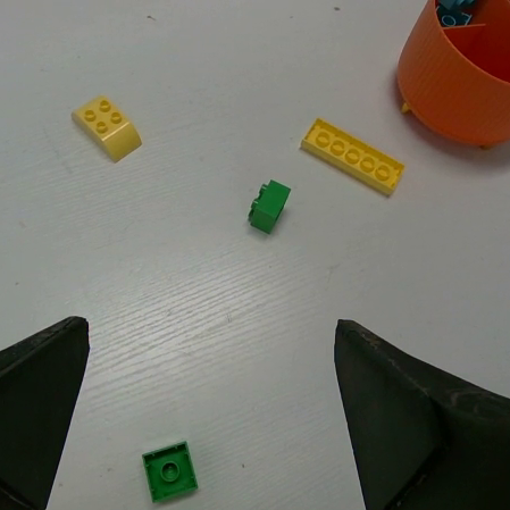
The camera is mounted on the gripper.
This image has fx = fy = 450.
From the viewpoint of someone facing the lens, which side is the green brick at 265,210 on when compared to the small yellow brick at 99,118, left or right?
left
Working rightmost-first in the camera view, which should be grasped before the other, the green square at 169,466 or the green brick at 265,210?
the green brick
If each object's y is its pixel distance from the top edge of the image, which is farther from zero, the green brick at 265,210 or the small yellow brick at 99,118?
the green brick
